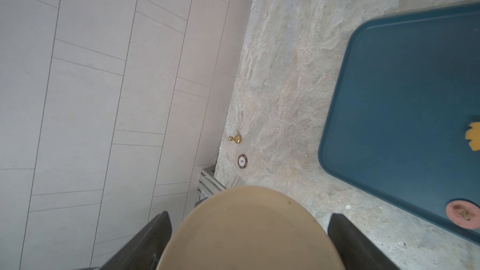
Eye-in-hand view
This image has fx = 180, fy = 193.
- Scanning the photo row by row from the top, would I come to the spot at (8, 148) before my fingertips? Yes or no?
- Yes.
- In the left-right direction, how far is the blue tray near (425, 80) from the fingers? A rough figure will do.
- 10 inches to the right.
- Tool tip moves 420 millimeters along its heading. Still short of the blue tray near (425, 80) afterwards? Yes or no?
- No.
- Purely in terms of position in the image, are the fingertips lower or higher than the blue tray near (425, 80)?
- Lower.
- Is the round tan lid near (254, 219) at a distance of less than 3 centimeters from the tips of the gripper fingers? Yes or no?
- Yes.
